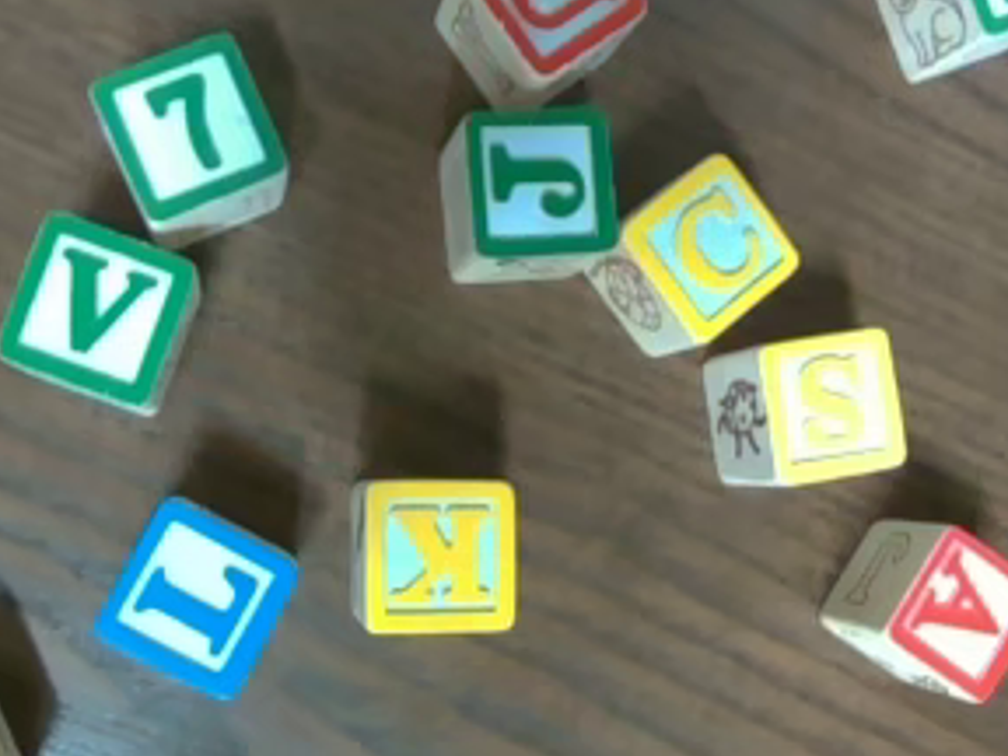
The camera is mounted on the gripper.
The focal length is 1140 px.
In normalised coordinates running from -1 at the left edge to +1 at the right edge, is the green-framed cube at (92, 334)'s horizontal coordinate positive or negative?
negative

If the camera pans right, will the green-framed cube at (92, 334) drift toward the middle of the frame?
no

